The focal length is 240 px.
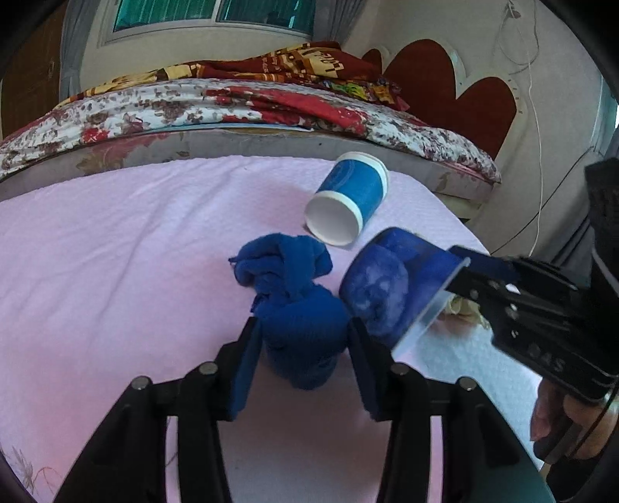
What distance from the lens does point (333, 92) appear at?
97.4 centimetres

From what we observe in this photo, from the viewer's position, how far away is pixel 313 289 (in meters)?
0.127

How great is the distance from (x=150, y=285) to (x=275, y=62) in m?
1.463

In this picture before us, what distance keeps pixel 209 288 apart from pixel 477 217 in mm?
1186

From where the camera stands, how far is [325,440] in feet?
0.345

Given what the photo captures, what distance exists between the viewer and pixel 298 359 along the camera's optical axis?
0.347 feet

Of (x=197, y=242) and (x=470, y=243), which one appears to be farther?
(x=470, y=243)

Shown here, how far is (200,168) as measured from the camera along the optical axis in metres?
0.275

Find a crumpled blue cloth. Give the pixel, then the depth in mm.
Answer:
(298,306), 117 mm

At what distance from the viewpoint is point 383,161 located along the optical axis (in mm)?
485

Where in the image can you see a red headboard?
(457, 85)

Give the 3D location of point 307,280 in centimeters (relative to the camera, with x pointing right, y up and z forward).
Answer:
(0.3, -0.9, 12.7)

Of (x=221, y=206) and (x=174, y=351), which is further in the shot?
(x=221, y=206)

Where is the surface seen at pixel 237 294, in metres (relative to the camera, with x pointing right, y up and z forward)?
(-0.046, -0.022, 0.163)

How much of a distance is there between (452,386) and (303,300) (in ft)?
0.269

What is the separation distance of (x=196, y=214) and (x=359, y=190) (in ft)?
0.507

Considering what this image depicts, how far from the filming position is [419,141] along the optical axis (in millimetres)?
496

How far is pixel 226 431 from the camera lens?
9.8 centimetres

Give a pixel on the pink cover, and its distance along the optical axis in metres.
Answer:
[116,252], 0.158 metres

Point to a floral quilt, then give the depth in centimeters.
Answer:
(232, 105), 32.1 centimeters

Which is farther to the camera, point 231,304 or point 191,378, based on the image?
point 231,304
